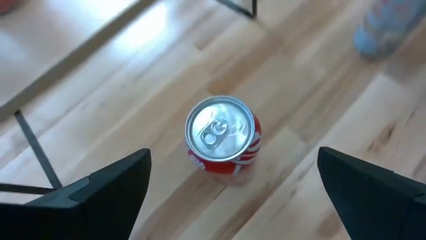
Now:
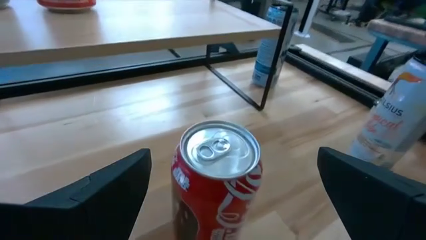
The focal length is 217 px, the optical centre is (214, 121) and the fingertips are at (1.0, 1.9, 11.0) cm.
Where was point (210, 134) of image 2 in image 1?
[208, 115]
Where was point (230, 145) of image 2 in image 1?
[227, 123]
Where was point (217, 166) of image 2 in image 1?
[222, 147]
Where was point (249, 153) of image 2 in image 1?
[245, 124]
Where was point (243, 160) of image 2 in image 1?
[242, 133]
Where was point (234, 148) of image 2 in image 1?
[231, 125]
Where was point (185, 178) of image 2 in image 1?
[200, 162]
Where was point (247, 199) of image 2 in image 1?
[253, 160]
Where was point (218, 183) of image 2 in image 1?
[226, 162]
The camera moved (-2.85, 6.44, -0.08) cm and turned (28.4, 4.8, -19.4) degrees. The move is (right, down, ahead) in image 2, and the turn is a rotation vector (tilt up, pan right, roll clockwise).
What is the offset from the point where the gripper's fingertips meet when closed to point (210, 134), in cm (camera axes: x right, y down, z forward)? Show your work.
Same point in image 1: (208, 115)
Lens distortion: small
Without the rotation = (208, 115) rotated by (-28.4, -4.8, 19.4) degrees = (171, 223)
Shift in y = 223 − 134 = 89 px
Pixels from centre = 223 − 121 = 102 px
Depth = (focal length × move down − pixels from centre × move ahead) ÷ shift = (217 × 6.44 − 102 × (-0.08)) ÷ 89 = (1397.48 − (-8.16)) ÷ 89 = 1405.64 ÷ 89 = 15.8 cm
Right of the camera = (x − centre x) × depth ÷ focal length = (210 − 214) × 15.8 ÷ 217 = -0.3 cm
Down from the camera = (y − centre y) × depth ÷ focal length = (134 − 121) × 15.8 ÷ 217 = 0.9 cm
From the fingertips = (right, down, depth) − fingertips = (-0.3, 0.9, 15.8) − (1.0, 1.9, 11.0) = (-1.3, -1.0, 4.8) cm
If I closed now, would that point be between the fingertips? no
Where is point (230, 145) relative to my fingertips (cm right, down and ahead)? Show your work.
Same point in image 1: (227, 123)
Lens distortion: small
Without the rotation = (227, 123) rotated by (-28.4, -4.8, 19.4) degrees = (188, 240)
Shift in y = 240 − 145 = 95 px
Pixels from centre = 240 − 121 = 119 px
Depth = (focal length × move down − pixels from centre × move ahead) ÷ shift = (217 × 6.44 − 119 × (-0.08)) ÷ 95 = (1397.48 − (-9.52)) ÷ 95 = 1407 ÷ 95 = 14.8 cm
Right of the camera = (x − centre x) × depth ÷ focal length = (230 − 214) × 14.8 ÷ 217 = 1.1 cm
Down from the camera = (y − centre y) × depth ÷ focal length = (145 − 121) × 14.8 ÷ 217 = 1.6 cm
From the fingertips = (right, down, depth) − fingertips = (1.1, 1.6, 14.8) − (1.0, 1.9, 11.0) = (0.1, -0.3, 3.8) cm
If I closed now, would that point be between the fingertips? no
